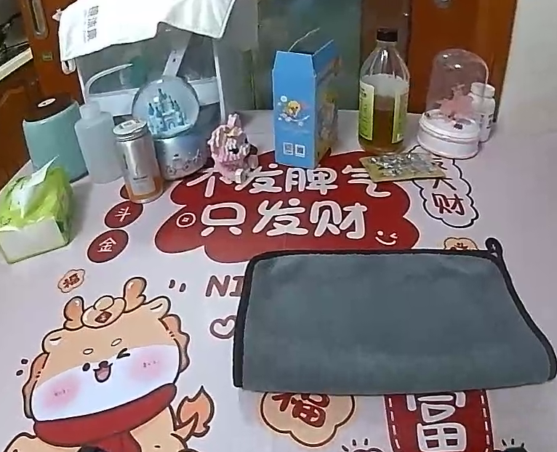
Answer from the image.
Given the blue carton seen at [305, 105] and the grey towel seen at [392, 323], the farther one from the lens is the blue carton.
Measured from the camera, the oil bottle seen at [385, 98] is 25 inches away.
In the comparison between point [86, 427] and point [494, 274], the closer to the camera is point [86, 427].
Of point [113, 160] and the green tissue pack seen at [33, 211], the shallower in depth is the green tissue pack seen at [33, 211].
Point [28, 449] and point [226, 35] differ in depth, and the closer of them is point [28, 449].
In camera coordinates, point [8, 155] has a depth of 66 inches.
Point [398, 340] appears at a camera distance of 16 inches.
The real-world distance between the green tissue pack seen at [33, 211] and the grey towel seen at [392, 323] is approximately 19 inches.
